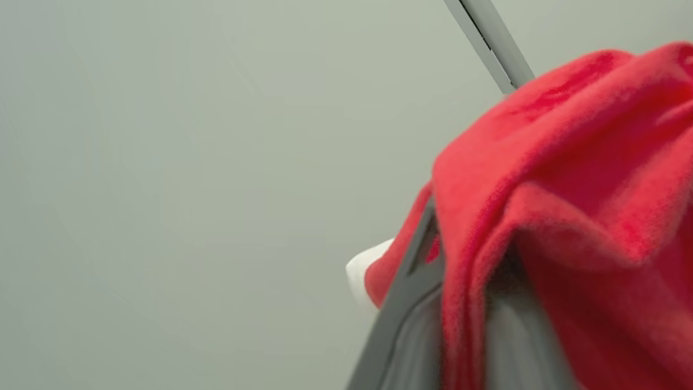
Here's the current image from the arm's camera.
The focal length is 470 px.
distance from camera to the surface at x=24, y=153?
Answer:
442 millimetres
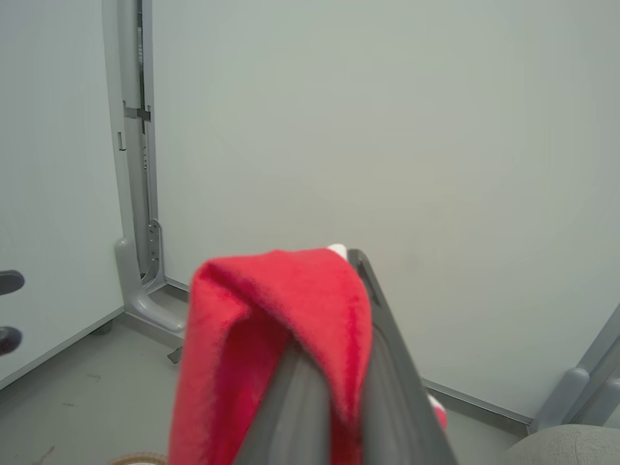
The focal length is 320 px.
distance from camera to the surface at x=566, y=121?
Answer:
426 millimetres
